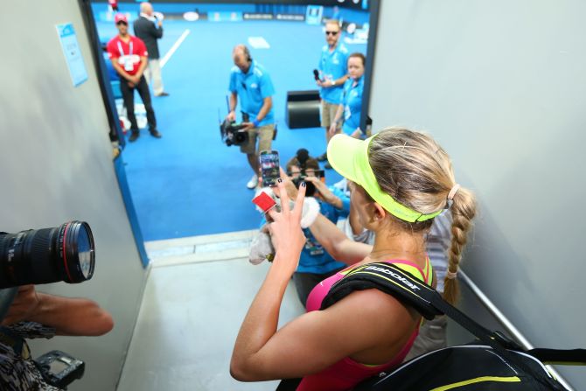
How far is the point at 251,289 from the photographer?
115 inches

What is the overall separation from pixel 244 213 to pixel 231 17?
672 inches

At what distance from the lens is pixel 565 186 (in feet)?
4.04

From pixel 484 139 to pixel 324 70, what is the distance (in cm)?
411

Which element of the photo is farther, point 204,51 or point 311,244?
point 204,51

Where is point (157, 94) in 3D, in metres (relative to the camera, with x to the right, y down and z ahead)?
(-3.02, -2.27, 7.82)

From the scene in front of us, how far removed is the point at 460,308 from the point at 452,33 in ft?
4.71

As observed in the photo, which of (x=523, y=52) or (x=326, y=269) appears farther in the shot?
(x=326, y=269)

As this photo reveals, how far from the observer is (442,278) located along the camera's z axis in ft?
5.70

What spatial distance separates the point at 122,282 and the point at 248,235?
1442 millimetres

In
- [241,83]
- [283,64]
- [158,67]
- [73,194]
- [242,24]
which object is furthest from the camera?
[242,24]

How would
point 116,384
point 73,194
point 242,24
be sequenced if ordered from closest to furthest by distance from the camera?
point 73,194 → point 116,384 → point 242,24

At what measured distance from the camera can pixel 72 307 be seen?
1.17 m

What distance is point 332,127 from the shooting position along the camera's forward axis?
4688 millimetres

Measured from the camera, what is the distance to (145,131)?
20.4 ft

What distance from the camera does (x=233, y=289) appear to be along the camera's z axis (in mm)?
2928

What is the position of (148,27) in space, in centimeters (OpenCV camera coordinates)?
(-296, -344, 716)

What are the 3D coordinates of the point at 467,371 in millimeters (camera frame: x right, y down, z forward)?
(412, 415, 826)

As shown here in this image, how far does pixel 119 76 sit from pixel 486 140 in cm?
573

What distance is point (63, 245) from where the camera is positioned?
878 millimetres

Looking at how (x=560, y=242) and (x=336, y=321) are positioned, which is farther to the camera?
(x=560, y=242)

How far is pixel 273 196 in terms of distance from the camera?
151 centimetres

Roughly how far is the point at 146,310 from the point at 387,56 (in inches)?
99.9
